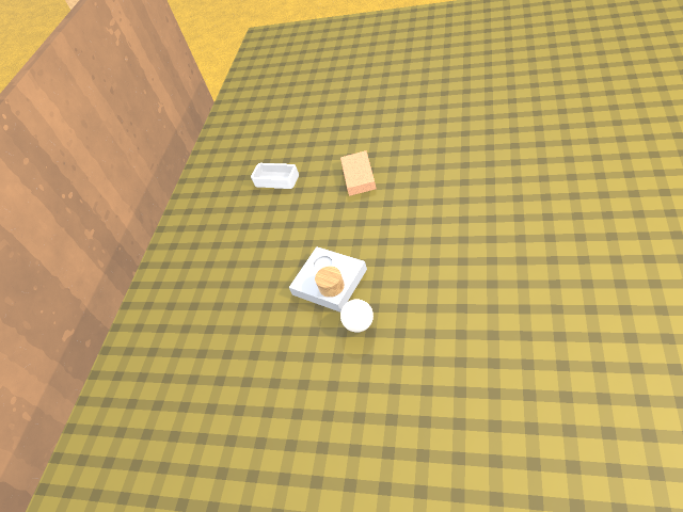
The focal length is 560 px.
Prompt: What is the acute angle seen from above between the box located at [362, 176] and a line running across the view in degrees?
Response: 82 degrees

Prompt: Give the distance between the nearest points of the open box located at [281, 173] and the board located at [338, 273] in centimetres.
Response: 16.3 centimeters

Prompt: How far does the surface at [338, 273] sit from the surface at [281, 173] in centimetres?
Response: 29.1 centimeters

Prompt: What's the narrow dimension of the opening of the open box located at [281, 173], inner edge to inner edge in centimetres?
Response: 3.1 centimeters

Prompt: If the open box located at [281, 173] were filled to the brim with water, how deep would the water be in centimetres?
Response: 1.6 centimeters

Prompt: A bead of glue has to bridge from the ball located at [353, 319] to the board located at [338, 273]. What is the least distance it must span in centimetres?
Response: 1.3 centimeters

